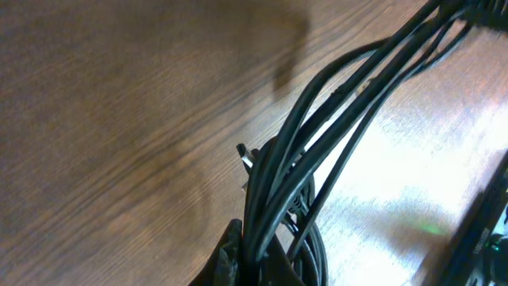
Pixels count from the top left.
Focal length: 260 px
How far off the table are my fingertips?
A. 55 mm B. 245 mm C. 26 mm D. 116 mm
D. 116 mm
